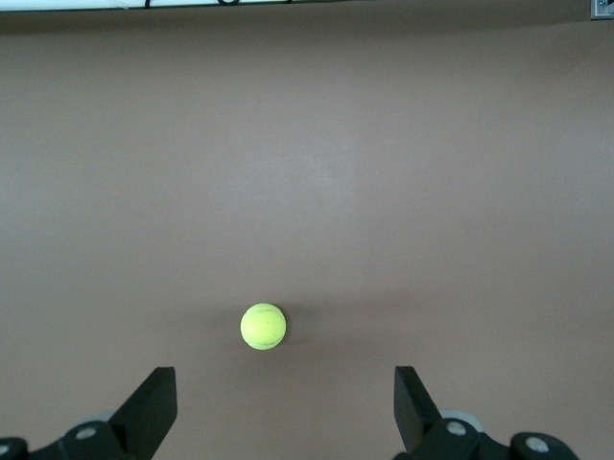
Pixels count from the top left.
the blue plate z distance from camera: not visible
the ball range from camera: 51.5 centimeters
